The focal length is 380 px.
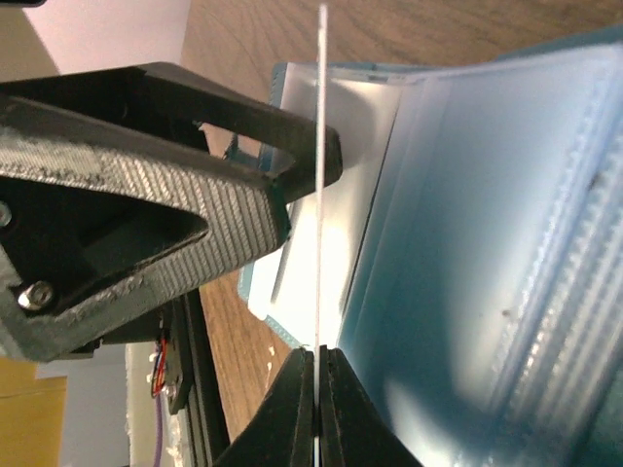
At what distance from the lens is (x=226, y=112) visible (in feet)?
0.370

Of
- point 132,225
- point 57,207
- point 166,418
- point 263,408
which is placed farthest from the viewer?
point 166,418

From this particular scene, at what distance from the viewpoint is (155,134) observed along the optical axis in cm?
12.7

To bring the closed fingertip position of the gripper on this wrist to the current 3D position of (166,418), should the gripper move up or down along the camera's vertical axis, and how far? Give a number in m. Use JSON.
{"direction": "down", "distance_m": 0.155}

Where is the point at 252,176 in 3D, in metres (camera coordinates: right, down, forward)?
(-0.011, -0.011, 0.077)

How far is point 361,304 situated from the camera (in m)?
0.099

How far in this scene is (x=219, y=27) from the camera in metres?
0.314

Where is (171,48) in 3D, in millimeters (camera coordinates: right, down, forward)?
(-188, -253, 514)

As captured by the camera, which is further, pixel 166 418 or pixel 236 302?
pixel 166 418

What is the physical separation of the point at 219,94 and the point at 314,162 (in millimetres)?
36

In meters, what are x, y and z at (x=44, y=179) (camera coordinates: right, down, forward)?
(-0.053, -0.011, 0.075)

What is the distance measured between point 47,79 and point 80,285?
0.189 feet

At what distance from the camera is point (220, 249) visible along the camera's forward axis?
81mm

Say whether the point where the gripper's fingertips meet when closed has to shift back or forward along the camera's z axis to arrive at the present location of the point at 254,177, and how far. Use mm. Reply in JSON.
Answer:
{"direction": "back", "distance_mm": 19}

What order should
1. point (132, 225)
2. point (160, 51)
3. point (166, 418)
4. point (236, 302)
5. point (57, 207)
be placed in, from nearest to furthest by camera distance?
point (57, 207)
point (132, 225)
point (236, 302)
point (166, 418)
point (160, 51)

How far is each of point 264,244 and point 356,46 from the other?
0.317 ft

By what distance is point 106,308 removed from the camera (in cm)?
8.9

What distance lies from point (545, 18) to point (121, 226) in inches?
4.65

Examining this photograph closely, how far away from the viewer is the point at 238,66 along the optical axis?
262mm

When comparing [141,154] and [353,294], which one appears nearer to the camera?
[141,154]

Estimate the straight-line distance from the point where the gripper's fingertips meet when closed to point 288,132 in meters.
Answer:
0.065

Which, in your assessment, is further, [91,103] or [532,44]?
[91,103]

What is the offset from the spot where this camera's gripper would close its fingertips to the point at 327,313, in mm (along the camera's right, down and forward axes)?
(4, -11, 17)

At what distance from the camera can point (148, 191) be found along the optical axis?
2.98 inches

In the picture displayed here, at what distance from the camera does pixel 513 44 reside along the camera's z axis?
8.5 centimetres

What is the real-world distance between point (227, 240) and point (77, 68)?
55.3 cm

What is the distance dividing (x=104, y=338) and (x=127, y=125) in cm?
28.9
